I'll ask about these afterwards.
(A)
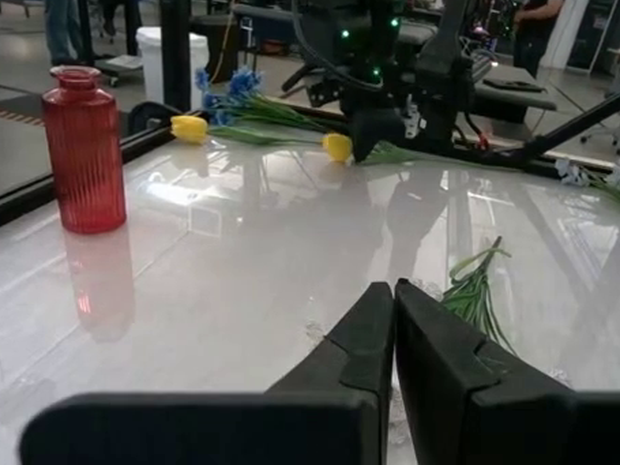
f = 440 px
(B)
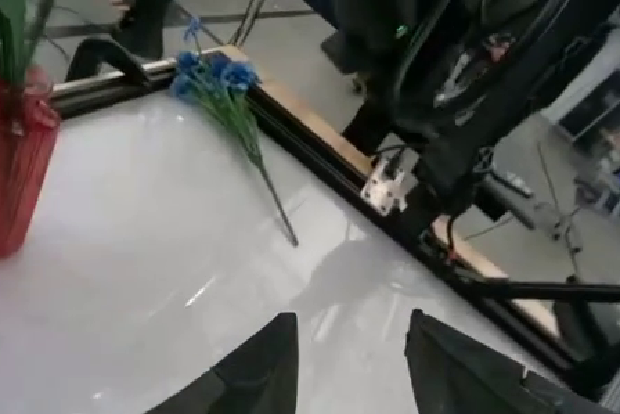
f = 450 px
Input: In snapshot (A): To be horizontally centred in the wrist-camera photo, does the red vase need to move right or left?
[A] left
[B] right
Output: B
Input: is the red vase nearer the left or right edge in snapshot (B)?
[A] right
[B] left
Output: B
